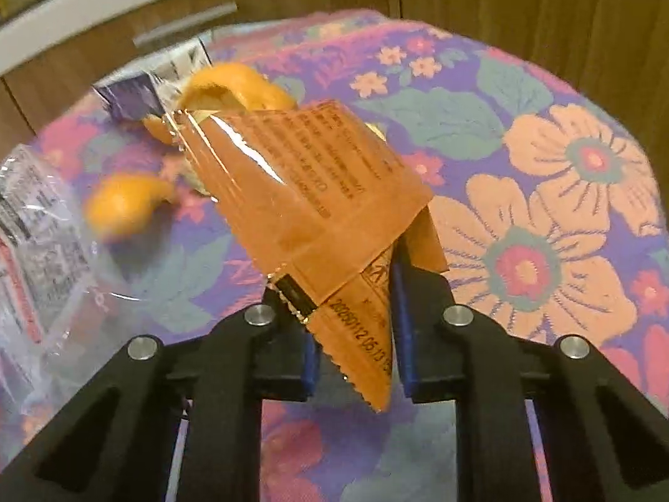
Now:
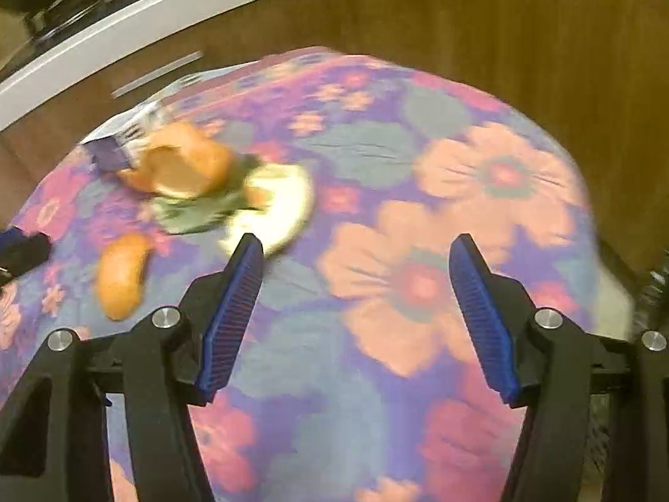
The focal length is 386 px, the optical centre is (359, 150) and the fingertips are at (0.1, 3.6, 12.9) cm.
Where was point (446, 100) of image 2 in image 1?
[524, 76]
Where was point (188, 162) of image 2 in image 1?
[241, 107]
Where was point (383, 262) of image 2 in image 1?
[476, 241]
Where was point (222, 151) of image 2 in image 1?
[280, 100]
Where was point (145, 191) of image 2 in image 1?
[171, 144]
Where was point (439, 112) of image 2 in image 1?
[517, 88]
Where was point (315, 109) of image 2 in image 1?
[377, 71]
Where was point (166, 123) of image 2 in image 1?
[205, 68]
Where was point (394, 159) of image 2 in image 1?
[477, 131]
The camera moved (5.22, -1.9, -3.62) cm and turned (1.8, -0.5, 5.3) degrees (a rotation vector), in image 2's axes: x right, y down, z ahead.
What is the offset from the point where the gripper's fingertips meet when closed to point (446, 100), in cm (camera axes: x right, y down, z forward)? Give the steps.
Match in image 1: (524, 76)
Lens distortion: too large to triangulate
Depth by eye: about 31.8 cm
Right of the camera: about 7.3 cm
Down from the camera: about -4.3 cm
From the fingertips = (right, down, depth) - fingertips = (7.3, -4.3, 31.8) - (0.1, 3.6, 12.9) = (7.2, -7.9, 18.9) cm
Is that point where the fingertips would close? no
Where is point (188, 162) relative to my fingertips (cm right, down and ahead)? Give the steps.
Match in image 1: (241, 107)
Lens distortion: too large to triangulate
Depth by eye: about 24.8 cm
Right of the camera: about -11.9 cm
Down from the camera: about 0.8 cm
From the fingertips = (right, down, depth) - fingertips = (-11.9, 0.8, 24.8) - (0.1, 3.6, 12.9) = (-12.0, -2.8, 11.9) cm
Is that point where the fingertips would close? no
